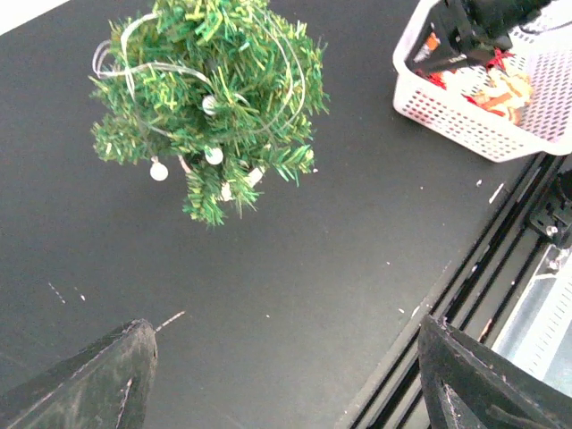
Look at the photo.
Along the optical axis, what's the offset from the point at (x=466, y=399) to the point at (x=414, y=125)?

approx. 480 millimeters

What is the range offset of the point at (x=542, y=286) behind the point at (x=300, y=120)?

approx. 163 millimeters

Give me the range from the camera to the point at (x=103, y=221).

approx. 437 millimeters

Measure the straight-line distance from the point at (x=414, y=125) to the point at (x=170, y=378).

approx. 491 millimeters

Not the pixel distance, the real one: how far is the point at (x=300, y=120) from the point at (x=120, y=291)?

approx. 288 millimeters

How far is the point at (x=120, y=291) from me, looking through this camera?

approx. 411 millimeters

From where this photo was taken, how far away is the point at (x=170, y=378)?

approx. 387 millimeters

